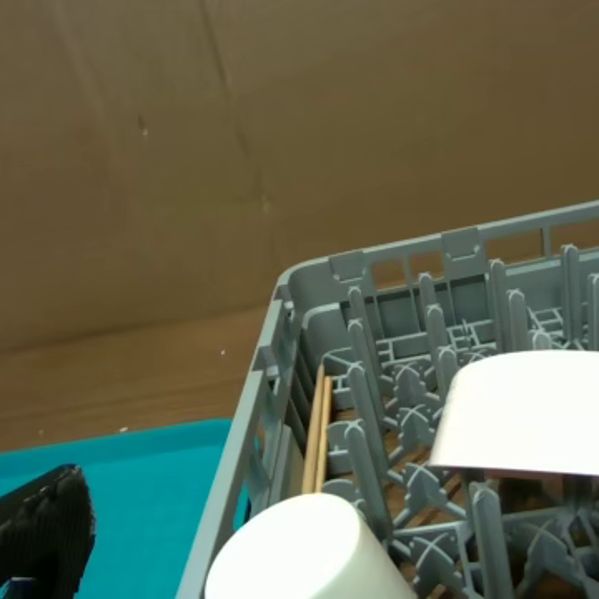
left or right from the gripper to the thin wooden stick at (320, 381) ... Left.
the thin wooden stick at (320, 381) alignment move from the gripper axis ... 22mm left, 165mm down.
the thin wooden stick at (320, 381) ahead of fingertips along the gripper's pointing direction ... 286mm.
